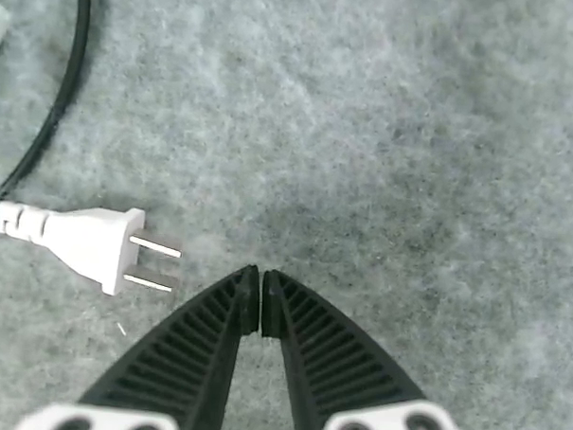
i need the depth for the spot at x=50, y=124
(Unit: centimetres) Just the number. 12.5
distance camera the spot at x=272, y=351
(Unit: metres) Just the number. 0.140
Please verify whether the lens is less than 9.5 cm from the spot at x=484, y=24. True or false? false
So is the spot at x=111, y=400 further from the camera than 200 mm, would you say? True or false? false
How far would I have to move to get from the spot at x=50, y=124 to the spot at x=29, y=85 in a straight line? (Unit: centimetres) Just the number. 1.3
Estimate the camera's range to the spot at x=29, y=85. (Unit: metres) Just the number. 0.124
